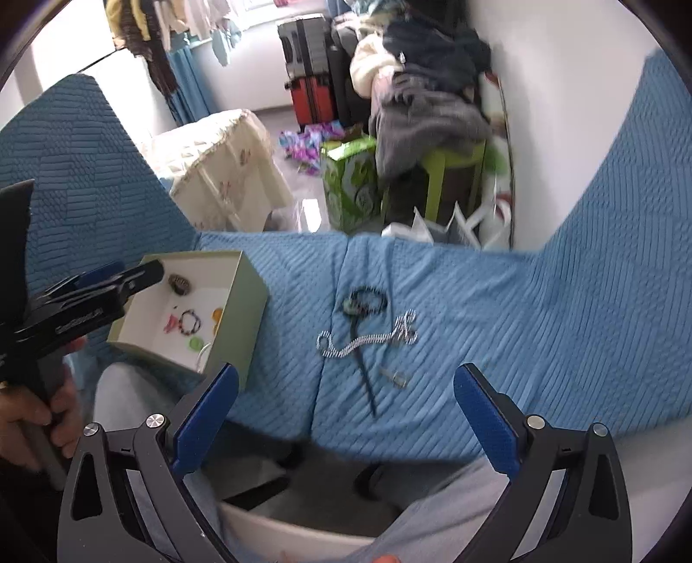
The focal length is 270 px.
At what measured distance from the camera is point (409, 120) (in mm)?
572

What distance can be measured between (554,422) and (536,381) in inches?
2.93

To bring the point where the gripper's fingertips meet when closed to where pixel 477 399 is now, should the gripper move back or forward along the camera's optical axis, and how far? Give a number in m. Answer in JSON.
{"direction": "back", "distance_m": 0.044}

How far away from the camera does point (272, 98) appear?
1.856m

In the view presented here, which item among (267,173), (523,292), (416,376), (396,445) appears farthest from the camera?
(267,173)

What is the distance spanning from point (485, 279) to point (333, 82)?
4.520 ft

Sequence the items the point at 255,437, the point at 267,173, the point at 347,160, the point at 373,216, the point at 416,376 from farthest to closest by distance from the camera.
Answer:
the point at 373,216, the point at 267,173, the point at 347,160, the point at 255,437, the point at 416,376

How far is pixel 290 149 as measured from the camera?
4.387 feet

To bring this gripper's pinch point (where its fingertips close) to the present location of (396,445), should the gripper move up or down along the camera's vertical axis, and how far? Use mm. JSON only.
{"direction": "down", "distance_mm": 165}

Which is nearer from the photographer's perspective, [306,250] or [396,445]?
[396,445]

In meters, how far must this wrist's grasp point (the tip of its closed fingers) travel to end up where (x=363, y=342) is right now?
0.246

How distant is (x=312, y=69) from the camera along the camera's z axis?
1.125 meters

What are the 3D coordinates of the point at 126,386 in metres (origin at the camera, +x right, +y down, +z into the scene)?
(-0.317, 0.143, 0.271)

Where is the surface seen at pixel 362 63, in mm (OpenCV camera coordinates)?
(82, -994, 856)

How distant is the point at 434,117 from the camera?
52.7cm

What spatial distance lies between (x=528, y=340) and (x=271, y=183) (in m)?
0.913

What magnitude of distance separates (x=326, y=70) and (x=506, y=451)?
1.676 metres

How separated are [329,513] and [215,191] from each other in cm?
92.7

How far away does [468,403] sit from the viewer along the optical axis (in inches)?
3.65

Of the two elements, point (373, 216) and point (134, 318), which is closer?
point (134, 318)

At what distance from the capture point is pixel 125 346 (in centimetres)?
29.4

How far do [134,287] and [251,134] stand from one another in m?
0.792

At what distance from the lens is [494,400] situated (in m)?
0.077

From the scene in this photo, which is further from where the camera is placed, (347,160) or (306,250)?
(347,160)

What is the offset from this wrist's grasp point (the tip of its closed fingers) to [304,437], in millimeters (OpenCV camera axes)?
(-53, 161, 184)

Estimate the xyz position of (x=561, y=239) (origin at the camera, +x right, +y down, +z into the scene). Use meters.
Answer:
(0.357, -0.081, 0.322)

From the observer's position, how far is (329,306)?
402 mm
